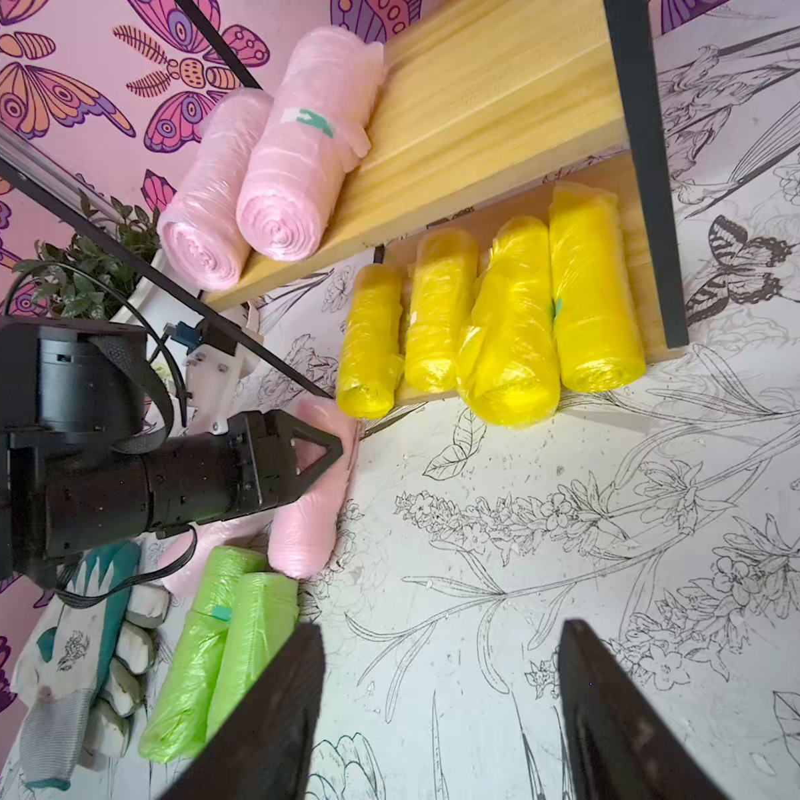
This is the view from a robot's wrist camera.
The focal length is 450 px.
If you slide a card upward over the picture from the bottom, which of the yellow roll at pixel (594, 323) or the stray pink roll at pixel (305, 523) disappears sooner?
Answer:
the stray pink roll
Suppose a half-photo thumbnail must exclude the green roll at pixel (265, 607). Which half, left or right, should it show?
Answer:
right
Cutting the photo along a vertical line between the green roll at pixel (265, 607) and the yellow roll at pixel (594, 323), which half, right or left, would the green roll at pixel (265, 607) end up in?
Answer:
left
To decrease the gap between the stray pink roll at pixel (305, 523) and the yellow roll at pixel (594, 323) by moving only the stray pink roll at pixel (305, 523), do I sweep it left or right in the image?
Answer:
right
